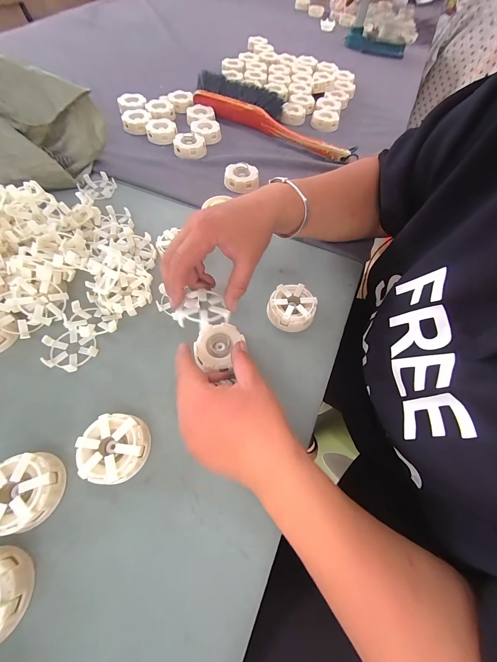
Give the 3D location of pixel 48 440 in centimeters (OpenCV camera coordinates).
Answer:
(-20.6, 11.3, 25.8)

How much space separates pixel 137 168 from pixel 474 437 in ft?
1.977

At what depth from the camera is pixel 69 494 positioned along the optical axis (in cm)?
23.6

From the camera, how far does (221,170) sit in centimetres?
47.2

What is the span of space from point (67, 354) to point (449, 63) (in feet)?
4.693

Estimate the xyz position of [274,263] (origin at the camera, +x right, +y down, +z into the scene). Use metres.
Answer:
(0.040, -0.103, 0.384)

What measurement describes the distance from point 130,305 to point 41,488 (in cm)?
19.7

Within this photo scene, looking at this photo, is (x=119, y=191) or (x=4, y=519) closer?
(x=4, y=519)

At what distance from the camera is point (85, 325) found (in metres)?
0.304

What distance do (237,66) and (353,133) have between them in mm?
371

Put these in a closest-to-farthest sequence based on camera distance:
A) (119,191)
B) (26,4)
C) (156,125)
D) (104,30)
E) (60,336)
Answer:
(60,336)
(119,191)
(156,125)
(104,30)
(26,4)

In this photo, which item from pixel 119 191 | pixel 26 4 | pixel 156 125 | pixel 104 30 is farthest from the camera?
pixel 26 4

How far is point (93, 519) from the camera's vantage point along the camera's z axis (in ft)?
0.751

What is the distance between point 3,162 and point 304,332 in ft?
1.647

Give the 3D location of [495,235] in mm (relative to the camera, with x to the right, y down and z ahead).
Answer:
(201, -78, 204)

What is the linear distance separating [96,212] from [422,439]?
1.634 ft

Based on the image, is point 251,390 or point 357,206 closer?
point 251,390

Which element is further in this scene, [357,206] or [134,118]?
[134,118]

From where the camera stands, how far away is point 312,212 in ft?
0.999

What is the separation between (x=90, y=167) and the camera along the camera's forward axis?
1.466 feet

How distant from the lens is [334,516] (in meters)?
0.184

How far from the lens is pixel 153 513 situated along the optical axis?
9.30 inches

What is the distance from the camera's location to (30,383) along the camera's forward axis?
0.928 feet
